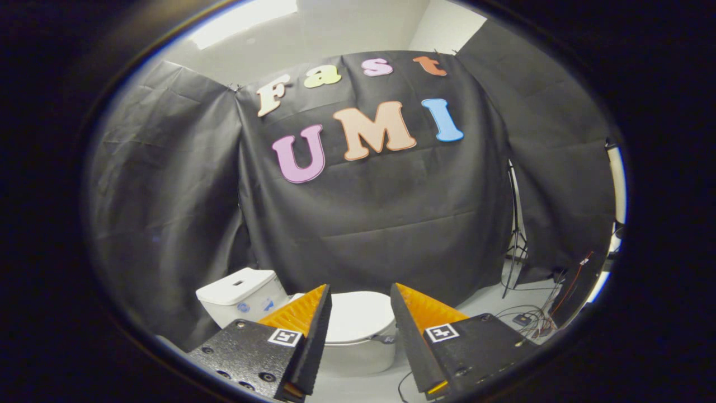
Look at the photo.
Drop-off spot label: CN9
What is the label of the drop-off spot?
The drop-off spot is labelled CN9.
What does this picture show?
A fisheye view shows two gripper fingers in front of a white toilet, with black cloth behind it carrying colourful letters.
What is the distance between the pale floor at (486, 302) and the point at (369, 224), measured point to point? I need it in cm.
76.2
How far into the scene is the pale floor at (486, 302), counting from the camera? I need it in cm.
59.4
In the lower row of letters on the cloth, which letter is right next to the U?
M
